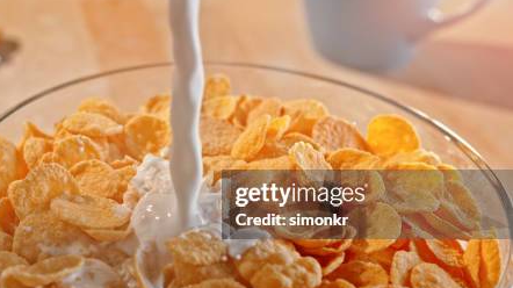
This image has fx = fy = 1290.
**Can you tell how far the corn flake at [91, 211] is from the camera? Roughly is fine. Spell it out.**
thirty-nine centimetres

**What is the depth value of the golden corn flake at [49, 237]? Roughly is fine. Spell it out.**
thirty-eight centimetres

